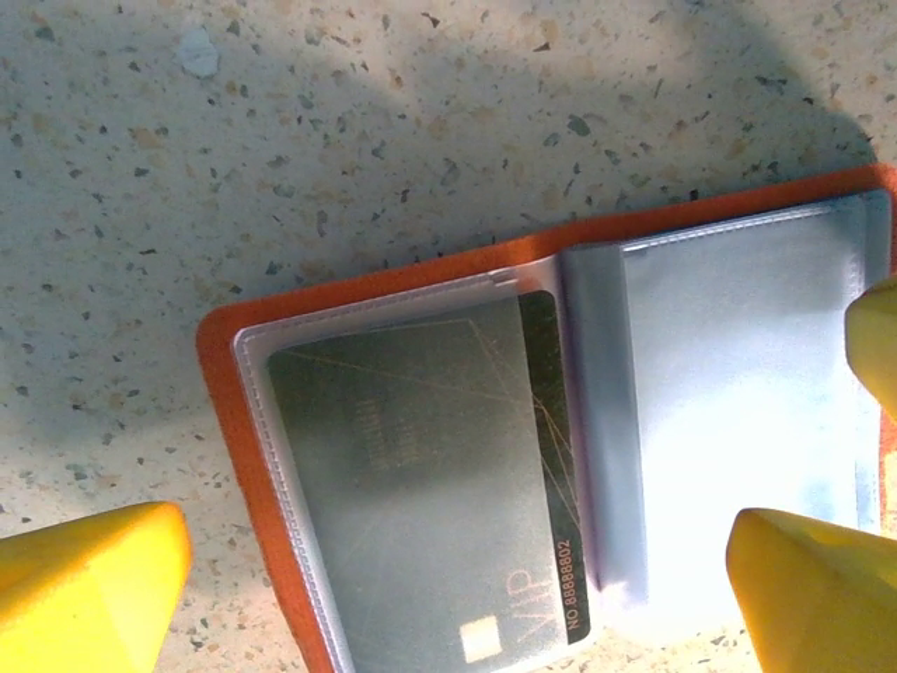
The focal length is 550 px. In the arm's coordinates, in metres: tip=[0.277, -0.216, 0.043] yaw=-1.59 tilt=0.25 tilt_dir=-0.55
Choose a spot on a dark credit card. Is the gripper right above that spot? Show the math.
Dark credit card: at (421, 518)
Where the gripper would land: (445, 484)
Gap right in the image ≈ -0.005 m
Gap up in the image ≈ -0.007 m
Image right, in the arm's axes = (cos(yaw), sin(yaw)) = (cos(-1.59), sin(-1.59)) = (-0.019, -1.000)
Image up, in the arm's axes = (-sin(yaw), cos(yaw)) = (1.000, -0.019)
Move = gap right * image right + gap up * image up = -0.005 * (-0.019, -1.000) + (-0.007) * (1.000, -0.019) = (-0.007, 0.005) m
Goal = tip + move = (0.277, -0.216) + (-0.007, 0.005) = (0.270, -0.211) m
Length of the move = sqrt((-0.007)^2 + 0.005^2) = 0.009 m
Lined up (within 0.02 m)? 0.009 < 0.02, so yes
